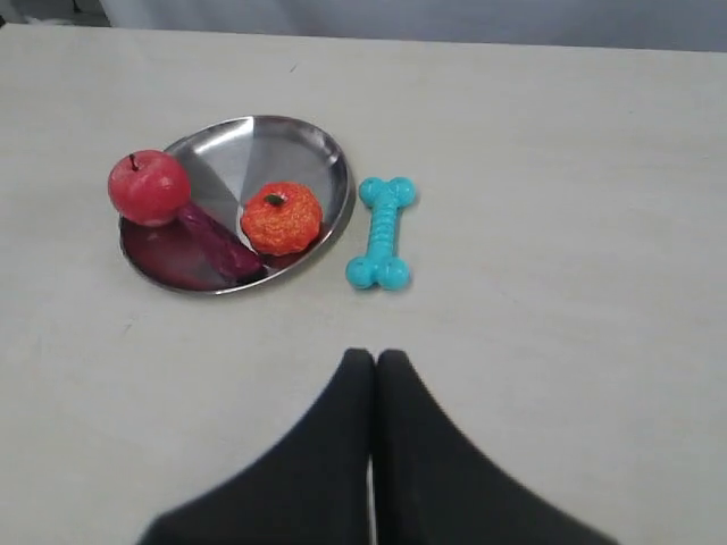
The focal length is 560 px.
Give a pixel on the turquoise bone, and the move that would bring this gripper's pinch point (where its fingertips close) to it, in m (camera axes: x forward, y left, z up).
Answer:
(383, 233), offset (0.425, -0.019, 0.051)

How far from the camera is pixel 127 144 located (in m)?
0.736

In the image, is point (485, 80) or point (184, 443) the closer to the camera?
point (184, 443)

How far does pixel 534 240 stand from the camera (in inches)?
21.35

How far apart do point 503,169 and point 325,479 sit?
0.570 metres

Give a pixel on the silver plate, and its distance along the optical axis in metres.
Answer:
(256,141), 0.686 metres

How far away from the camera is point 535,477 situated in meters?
0.413

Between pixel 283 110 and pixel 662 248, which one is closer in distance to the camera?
pixel 662 248

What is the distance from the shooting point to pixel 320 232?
1.899 ft

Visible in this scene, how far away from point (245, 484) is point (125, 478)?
0.465 meters

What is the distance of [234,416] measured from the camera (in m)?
0.481

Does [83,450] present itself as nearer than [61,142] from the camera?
Yes

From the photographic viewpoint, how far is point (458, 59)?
0.731m

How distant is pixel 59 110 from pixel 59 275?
317 mm

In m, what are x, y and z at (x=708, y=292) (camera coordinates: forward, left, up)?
(0.480, -0.294, -0.035)

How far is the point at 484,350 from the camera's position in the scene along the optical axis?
1.577ft

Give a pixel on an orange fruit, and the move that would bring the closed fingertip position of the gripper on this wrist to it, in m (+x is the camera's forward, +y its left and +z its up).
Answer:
[281,217], offset (0.422, 0.080, 0.066)

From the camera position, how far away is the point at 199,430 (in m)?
0.477

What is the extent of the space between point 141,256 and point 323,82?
0.333 meters

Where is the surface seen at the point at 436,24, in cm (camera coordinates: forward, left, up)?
(114.9, -15.2, 46.2)
